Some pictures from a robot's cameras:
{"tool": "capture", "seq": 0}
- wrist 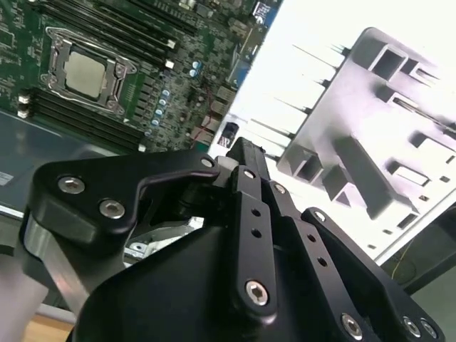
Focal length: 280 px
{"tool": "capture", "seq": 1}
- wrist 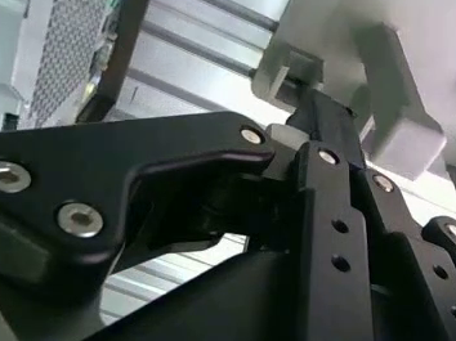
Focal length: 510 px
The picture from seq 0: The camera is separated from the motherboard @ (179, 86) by 0.333m.
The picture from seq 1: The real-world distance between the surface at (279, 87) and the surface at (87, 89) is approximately 0.128m.
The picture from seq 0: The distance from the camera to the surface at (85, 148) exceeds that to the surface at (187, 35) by 0.069m.
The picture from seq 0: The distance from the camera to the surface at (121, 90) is 0.337m.
